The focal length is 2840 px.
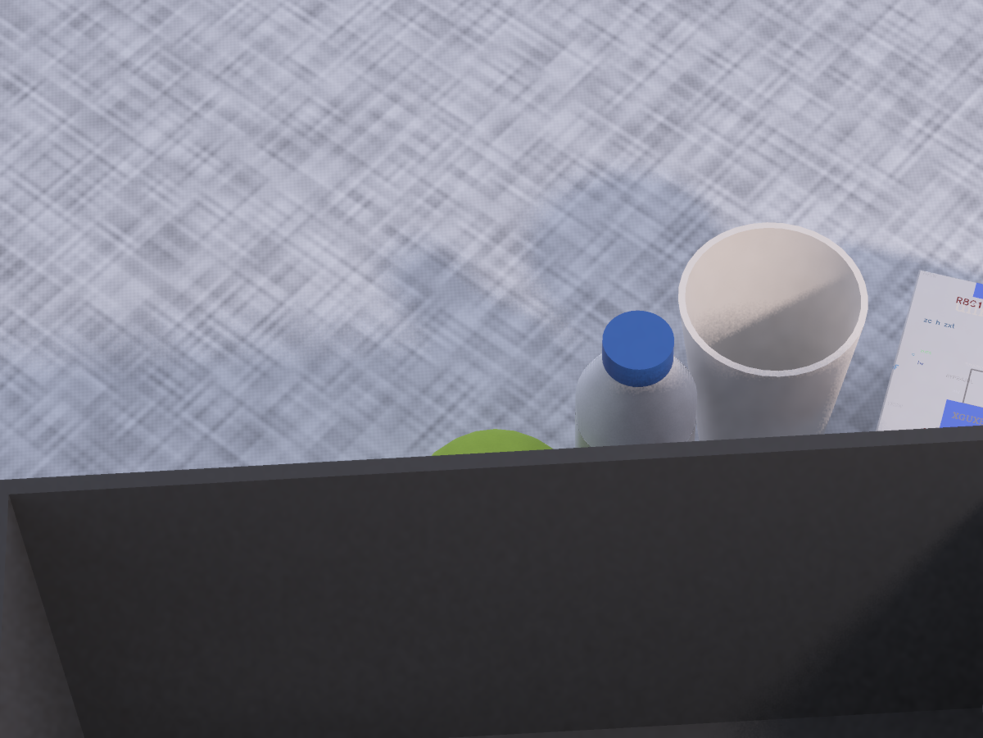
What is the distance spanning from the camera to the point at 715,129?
1.42 meters

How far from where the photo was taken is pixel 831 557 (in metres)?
1.12

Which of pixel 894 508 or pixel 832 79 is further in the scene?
pixel 832 79

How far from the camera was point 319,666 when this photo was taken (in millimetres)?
1171

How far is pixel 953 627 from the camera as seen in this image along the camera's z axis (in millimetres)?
1171

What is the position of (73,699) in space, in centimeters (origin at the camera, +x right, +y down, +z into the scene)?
(-17.4, 13.7, 118.3)

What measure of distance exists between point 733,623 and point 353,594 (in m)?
0.16

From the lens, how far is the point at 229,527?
1.08 metres

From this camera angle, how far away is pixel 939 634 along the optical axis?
117.5cm

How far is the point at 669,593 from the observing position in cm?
113.5

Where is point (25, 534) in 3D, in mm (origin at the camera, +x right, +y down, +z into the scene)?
(-176, 62, 1073)

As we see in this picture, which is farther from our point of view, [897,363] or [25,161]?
[25,161]

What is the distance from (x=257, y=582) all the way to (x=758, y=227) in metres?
0.29

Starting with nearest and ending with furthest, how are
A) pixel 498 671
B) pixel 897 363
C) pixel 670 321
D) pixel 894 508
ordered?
pixel 894 508 → pixel 498 671 → pixel 897 363 → pixel 670 321

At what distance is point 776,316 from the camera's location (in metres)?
1.30

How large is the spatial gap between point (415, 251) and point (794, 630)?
1.034 feet

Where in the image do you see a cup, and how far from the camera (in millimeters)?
[769, 325], 1302 millimeters

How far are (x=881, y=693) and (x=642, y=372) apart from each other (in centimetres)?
17.7
